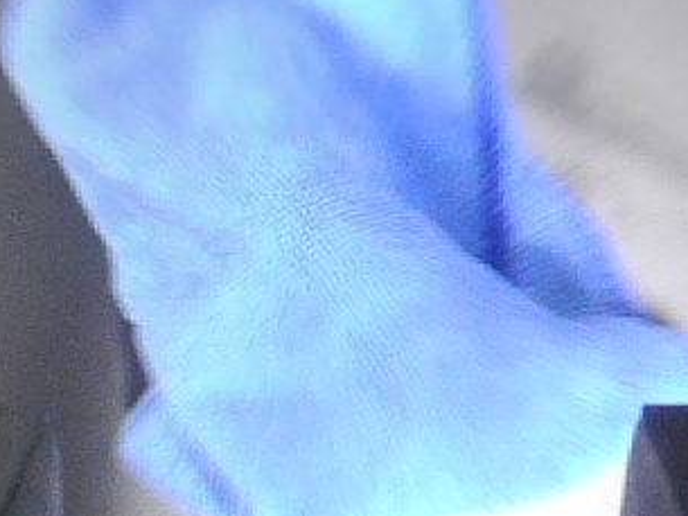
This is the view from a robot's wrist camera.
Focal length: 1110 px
> Could you estimate how far the cloth at (310, 228) is from the camera?
a: 33.8 cm b: 22.3 cm c: 51.3 cm d: 77.8 cm
b
> Guess how far pixel (519, 440) is from the lens.
a: 107.5 cm b: 22.9 cm c: 49.6 cm d: 10.6 cm
b
> Estimate the distance from the camera to pixel (468, 494).
a: 23.4 cm b: 15.7 cm c: 34.8 cm
a
> So is pixel (513, 25) further from the camera than 40 cm, would you say?
a: No b: Yes
a
> Please tell me the depth of pixel (413, 221) as seen from the camera.
a: 92.1 cm b: 186.2 cm c: 45.5 cm d: 22.5 cm
d
> Find the distance between pixel (371, 397) and the camera.
a: 22.8 cm b: 13.0 cm
a
